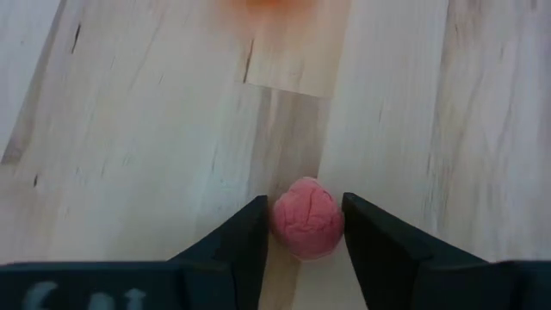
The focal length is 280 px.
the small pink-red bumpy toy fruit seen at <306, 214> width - 2.5 cm
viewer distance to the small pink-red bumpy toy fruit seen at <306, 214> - 9.2 cm
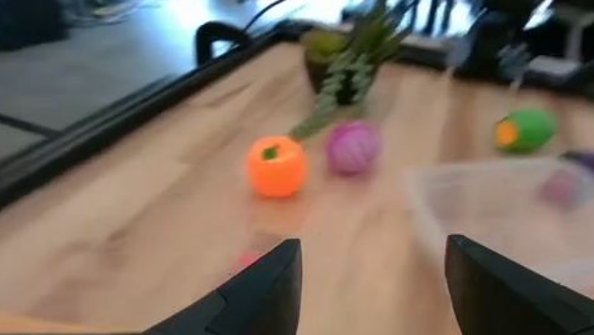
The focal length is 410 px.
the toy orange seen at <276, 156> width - 5.1 cm
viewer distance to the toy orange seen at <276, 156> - 34.4 cm
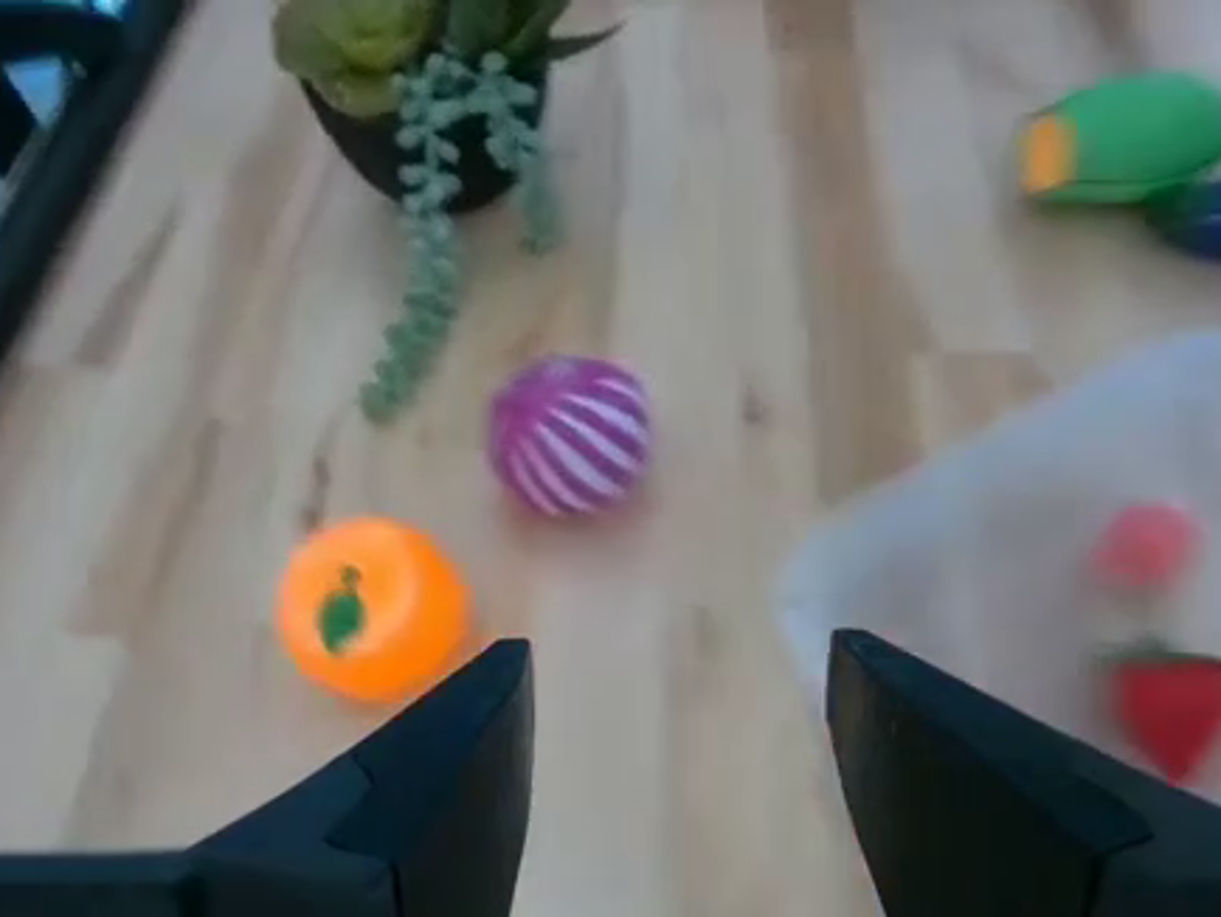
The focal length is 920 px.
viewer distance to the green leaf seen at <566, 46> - 34.9 cm
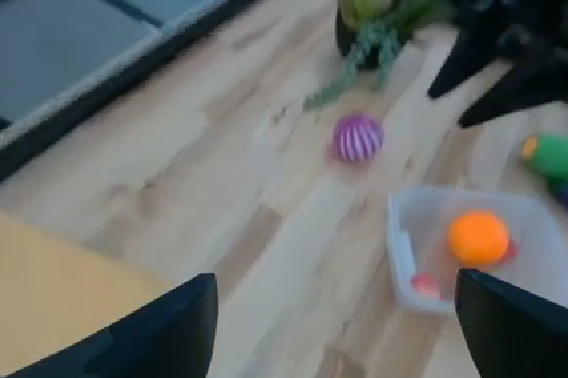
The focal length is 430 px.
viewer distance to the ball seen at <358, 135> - 44.9 cm
